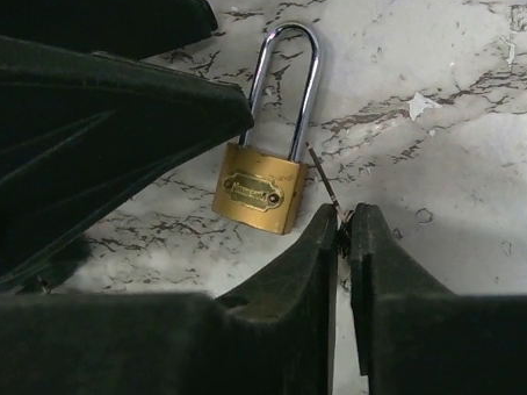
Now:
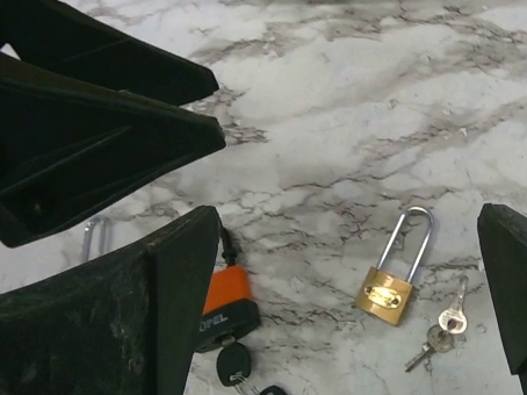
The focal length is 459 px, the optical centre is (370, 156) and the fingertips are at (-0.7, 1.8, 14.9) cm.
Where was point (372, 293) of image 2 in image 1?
[234, 189]
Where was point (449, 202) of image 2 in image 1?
[347, 4]
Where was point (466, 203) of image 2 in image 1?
[375, 2]
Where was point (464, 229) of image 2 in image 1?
[379, 49]
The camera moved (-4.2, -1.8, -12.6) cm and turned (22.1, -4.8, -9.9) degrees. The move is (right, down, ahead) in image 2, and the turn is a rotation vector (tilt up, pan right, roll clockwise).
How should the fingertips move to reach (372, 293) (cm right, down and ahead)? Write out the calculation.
Match in image 1: (234, 189)
Lens distortion: small
Corrected for the turn = (234, 189) rotated by (-22.1, 4.8, 9.9) degrees = (244, 354)
Parallax in x = 244 - 372 = -128 px
Pixels from centre = 244 - 370 = -126 px
Depth = (focal length * move right - pixels from centre * move ahead) / parallax = (459 * (-4.2) - (-126) * (-12.6)) / (-128) = (-1927.8 - 1587.6) / (-128) = -3515.4 / (-128) = 27.5 cm
Right of the camera = (x - centre x) * depth / focal length = (372 - 370) * 27.5 / 459 = 0.1 cm
Down from the camera = (y - centre y) * depth / focal length = (293 - 156) * 27.5 / 459 = 8.2 cm
Offset = (right, down, depth) - fingertips = (0.1, 8.2, 27.5) - (-0.7, 1.8, 14.9) = (0.8, 6.4, 12.6) cm
Would the fingertips close on that exact spot? no
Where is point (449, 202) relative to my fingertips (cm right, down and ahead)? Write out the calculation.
Match in image 1: (347, 4)
Lens distortion: small
Corrected for the turn = (347, 4) rotated by (-22.1, 4.8, 9.9) degrees = (396, 187)
Parallax in x = 396 - 449 = -53 px
Pixels from centre = 396 - 370 = 26 px
Depth = (focal length * move right - pixels from centre * move ahead) / parallax = (459 * (-4.2) - 26 * (-12.6)) / (-53) = (-1927.8 - (-327.6)) / (-53) = -1600.2 / (-53) = 30.2 cm
Right of the camera = (x - centre x) * depth / focal length = (449 - 370) * 30.2 / 459 = 5.2 cm
Down from the camera = (y - centre y) * depth / focal length = (202 - 156) * 30.2 / 459 = 3.0 cm
Offset = (right, down, depth) - fingertips = (5.2, 3.0, 30.2) - (-0.7, 1.8, 14.9) = (5.9, 1.2, 15.3) cm
Would the fingertips close on that exact spot? no
